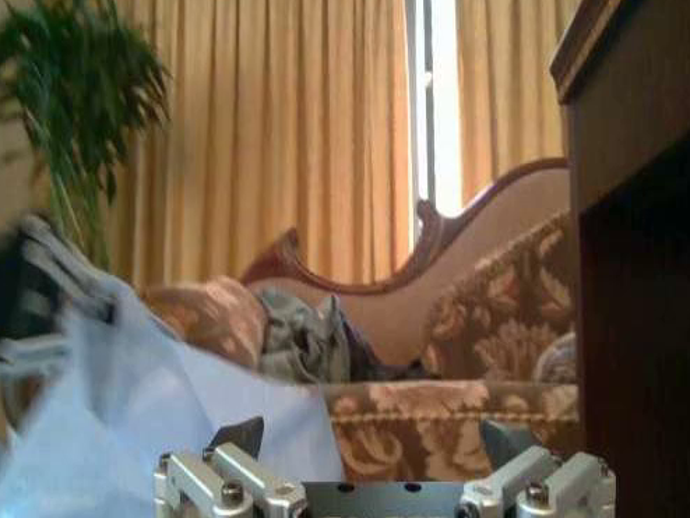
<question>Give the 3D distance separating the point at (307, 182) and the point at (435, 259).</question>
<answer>0.96 m</answer>
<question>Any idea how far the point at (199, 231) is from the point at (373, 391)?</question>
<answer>1.97 m</answer>
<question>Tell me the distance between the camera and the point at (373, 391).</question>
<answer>0.93 m</answer>
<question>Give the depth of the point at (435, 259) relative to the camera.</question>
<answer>1.88 m</answer>
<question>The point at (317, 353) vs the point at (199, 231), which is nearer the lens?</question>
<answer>The point at (317, 353)</answer>
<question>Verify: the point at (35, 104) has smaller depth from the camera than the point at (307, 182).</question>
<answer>Yes</answer>
